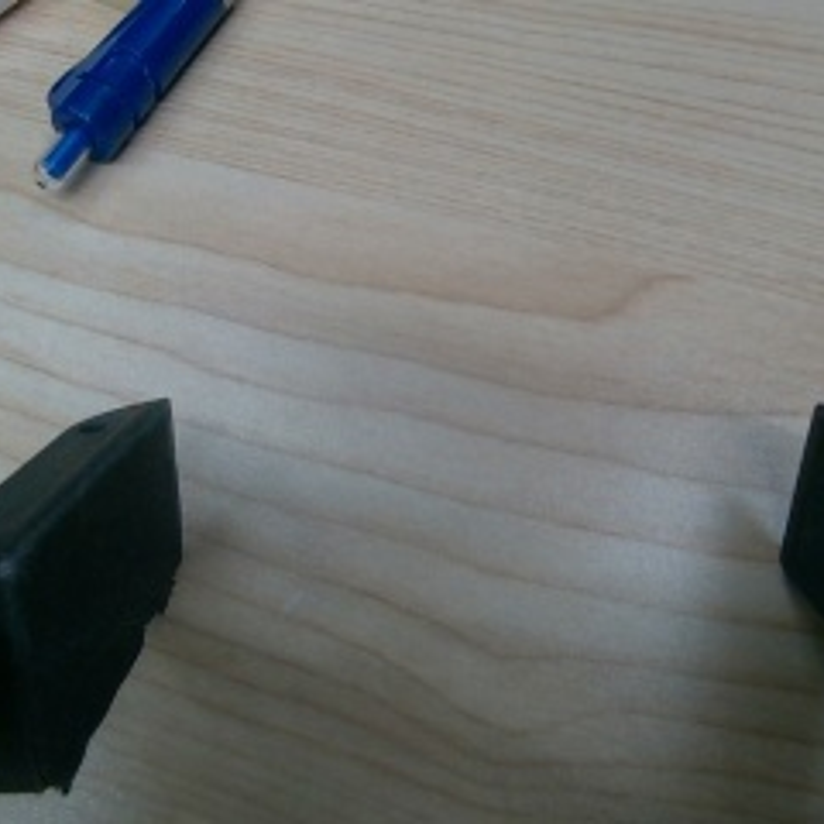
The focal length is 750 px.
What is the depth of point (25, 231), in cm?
12.8
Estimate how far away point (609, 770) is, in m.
0.093
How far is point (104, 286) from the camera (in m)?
0.123
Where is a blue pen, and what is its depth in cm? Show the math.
Pixel: (108, 94)
Opposite edges: (88, 54), (152, 106)
Apparent size = sqrt((152 - 88)**2 + (106 - 54)**2) = 82 px
Actual size ~ 1.4 cm
Depth = focal length * actual size / apparent size = 750 * 1.4 / 82 = 12.8 cm
